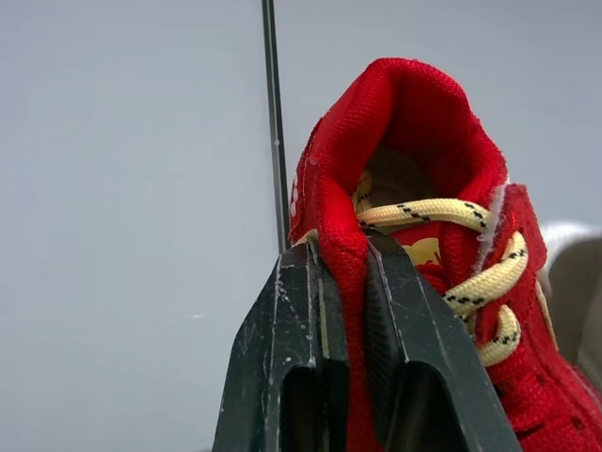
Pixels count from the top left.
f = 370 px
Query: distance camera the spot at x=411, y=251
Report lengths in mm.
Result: Roughly 97 mm from the viewpoint.
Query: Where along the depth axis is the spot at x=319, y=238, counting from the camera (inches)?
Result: Around 3.2 in.
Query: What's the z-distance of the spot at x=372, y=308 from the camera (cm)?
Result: That's 7.0 cm.
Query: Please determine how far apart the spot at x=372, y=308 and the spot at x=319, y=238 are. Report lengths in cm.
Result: Estimated: 2.0 cm.
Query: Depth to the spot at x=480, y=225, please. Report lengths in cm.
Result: Approximately 8.4 cm.
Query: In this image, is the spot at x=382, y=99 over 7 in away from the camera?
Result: No.
